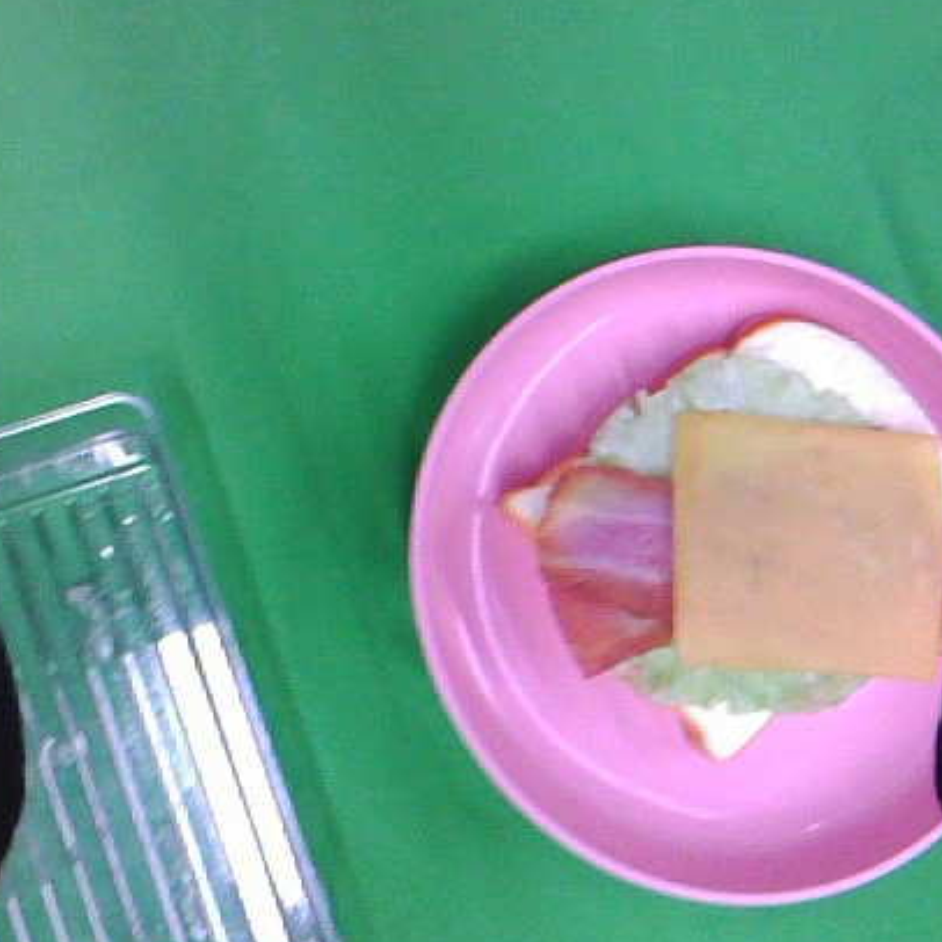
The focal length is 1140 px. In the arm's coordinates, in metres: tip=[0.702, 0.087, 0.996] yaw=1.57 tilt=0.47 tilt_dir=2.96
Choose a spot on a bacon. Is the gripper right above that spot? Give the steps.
Bacon: at (606, 555)
Where the gripper would land: (386, 571)
Offset right in the picture ≈ 0.067 m
Offset up in the picture ≈ 0.007 m
Picture right, in the arm's axes = (cos(yaw), sin(yaw)) = (cos(1.57), sin(1.57)) = (0.001, 1.000)
Picture up, in the arm's axes = (-sin(yaw), cos(yaw)) = (-1.000, 0.001)
Move = offset right · picture right + offset up · picture up = 0.067 · (0.001, 1.000) + 0.007 · (-1.000, 0.001) = (-0.007, 0.067) m
New position = tip + move = (0.702, 0.087) + (-0.007, 0.067) = (0.695, 0.154) m
Distance to move = √((-0.007)² + 0.067²) = 0.067 m
Lined up (within 0.02 m)? 0.067 ≥ 0.02, so no
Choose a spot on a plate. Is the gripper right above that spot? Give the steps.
Plate: at (827, 801)
Where the gripper would land: (386, 571)
Offset right in the picture ≈ 0.146 m
Offset up in the picture ≈ -0.073 m
Picture right, in the arm's axes = (cos(yaw), sin(yaw)) = (cos(1.57), sin(1.57)) = (0.001, 1.000)
Picture up, in the arm's axes = (-sin(yaw), cos(yaw)) = (-1.000, 0.001)
Move = offset right · picture right + offset up · picture up = 0.146 · (0.001, 1.000) + (-0.073) · (-1.000, 0.001) = (0.073, 0.146) m
New position = tip + move = (0.702, 0.087) + (0.073, 0.146) = (0.775, 0.233) m
Distance to move = √(0.073² + 0.146²) = 0.163 m
Lined up (within 0.02 m)? 0.163 ≥ 0.02, so no
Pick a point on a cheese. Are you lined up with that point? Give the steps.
Cheese: at (813, 523)
Where the gripper would land: (386, 571)
Offset right in the picture ≈ 0.133 m
Offset up in the picture ≈ 0.019 m
Picture right, in the arm's axes = (cos(yaw), sin(yaw)) = (cos(1.57), sin(1.57)) = (0.001, 1.000)
Picture up, in the arm's axes = (-sin(yaw), cos(yaw)) = (-1.000, 0.001)
Move = offset right · picture right + offset up · picture up = 0.133 · (0.001, 1.000) + 0.019 · (-1.000, 0.001) = (-0.019, 0.133) m
New position = tip + move = (0.702, 0.087) + (-0.019, 0.133) = (0.683, 0.220) m
Distance to move = √((-0.019)² + 0.133²) = 0.134 m
Lined up (within 0.02 m)? 0.134 ≥ 0.02, so no
